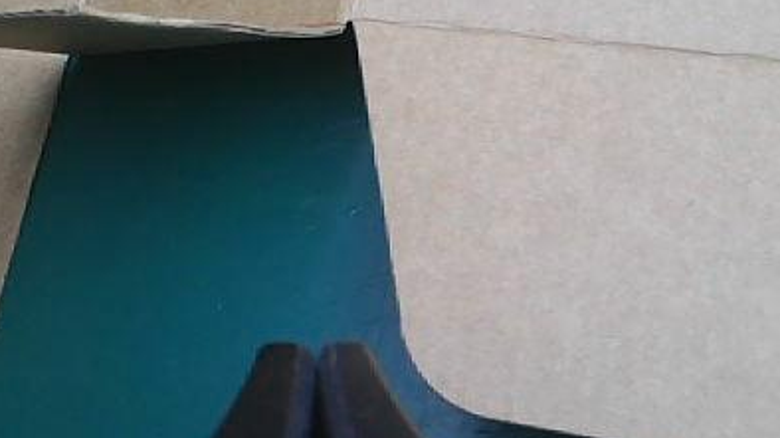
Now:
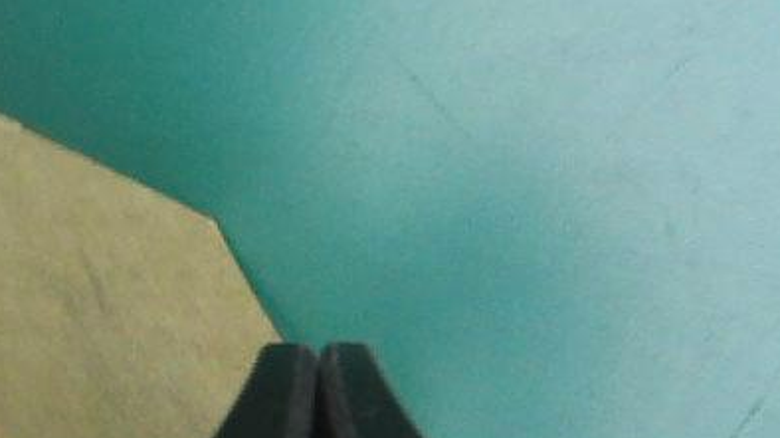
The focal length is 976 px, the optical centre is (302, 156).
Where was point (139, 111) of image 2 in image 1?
out of view
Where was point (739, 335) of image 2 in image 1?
out of view
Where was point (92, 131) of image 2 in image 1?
out of view
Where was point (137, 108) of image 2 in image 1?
out of view
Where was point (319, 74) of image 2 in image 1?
out of view
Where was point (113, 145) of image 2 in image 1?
out of view
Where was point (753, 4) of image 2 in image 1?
out of view
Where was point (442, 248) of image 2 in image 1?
out of view
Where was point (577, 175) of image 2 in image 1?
out of view
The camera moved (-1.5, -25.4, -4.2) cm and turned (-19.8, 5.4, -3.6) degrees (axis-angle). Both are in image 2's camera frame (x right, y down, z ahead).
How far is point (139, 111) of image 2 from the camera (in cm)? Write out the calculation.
Match in image 1: out of view, so can't triangulate
Depth by eye ≈ 30.0 cm
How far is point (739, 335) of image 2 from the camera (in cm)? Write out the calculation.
Match in image 1: out of view, so can't triangulate
Depth by eye ≈ 26.8 cm
